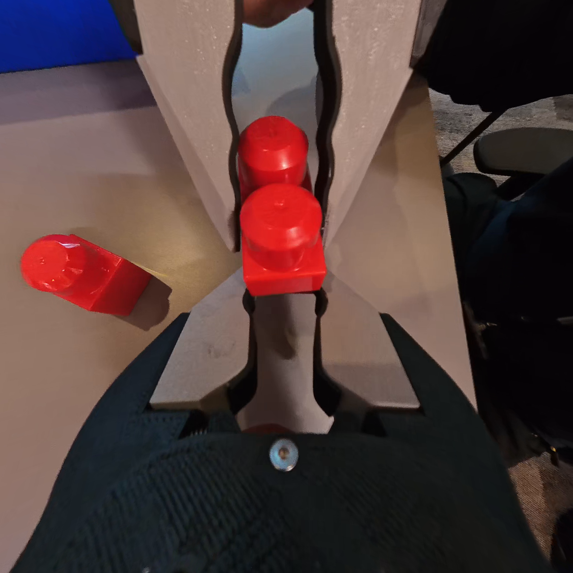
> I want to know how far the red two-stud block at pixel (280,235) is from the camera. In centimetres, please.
approx. 7.4 centimetres
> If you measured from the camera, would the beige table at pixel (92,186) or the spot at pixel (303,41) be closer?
the beige table at pixel (92,186)
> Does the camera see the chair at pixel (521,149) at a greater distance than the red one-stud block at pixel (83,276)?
yes
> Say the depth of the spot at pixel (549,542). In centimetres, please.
approx. 85.8 centimetres
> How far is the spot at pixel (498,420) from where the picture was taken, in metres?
approx. 0.326 metres
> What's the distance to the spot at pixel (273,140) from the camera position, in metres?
approx. 0.085 metres
